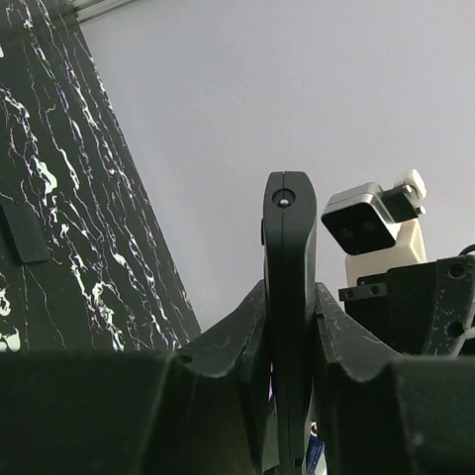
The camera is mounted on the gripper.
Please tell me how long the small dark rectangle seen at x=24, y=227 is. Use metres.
0.057 meters
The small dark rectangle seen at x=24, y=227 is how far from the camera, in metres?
0.362 meters
